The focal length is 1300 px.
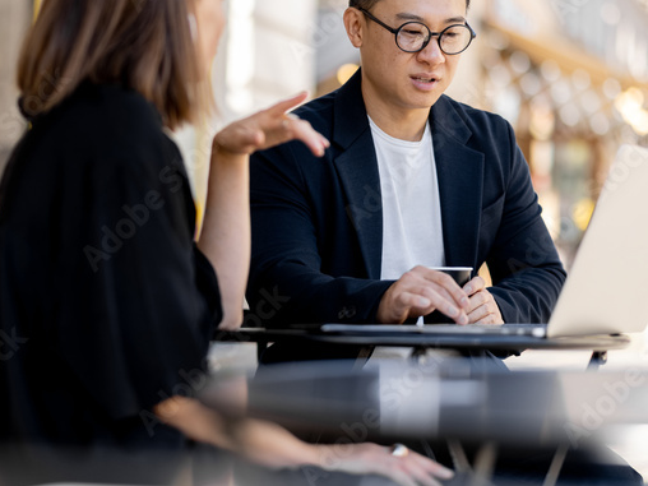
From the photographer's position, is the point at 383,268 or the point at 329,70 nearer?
the point at 383,268

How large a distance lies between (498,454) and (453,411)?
523 mm

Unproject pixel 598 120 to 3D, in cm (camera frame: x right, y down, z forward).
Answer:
(441, -197, 2093)

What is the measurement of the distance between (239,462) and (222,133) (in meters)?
0.52

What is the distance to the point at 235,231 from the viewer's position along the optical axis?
6.87 ft

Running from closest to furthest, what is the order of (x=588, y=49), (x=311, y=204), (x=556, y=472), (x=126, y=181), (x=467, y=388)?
(x=126, y=181) < (x=467, y=388) < (x=556, y=472) < (x=311, y=204) < (x=588, y=49)

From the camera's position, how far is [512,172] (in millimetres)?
3207

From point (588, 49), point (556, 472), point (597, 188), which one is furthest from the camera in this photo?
point (588, 49)

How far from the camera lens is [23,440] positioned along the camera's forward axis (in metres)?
1.75

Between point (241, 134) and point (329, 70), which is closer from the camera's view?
point (241, 134)

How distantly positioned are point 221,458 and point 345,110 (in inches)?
55.5

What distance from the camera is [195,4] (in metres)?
1.92

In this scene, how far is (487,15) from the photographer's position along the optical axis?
58.5 feet

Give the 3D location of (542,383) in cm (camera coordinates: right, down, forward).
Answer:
(36, 23, 217)

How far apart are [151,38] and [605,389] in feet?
3.09

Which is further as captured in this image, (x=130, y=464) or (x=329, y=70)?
(x=329, y=70)

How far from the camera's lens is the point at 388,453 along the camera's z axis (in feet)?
6.01

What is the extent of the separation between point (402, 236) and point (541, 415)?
1.24 meters

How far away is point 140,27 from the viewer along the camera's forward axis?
6.05 feet

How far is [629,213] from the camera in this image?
234 cm

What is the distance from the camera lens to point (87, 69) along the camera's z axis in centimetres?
181

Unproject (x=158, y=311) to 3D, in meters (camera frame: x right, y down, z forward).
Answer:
(-0.22, 0.09, 1.71)

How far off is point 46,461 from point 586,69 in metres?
17.0
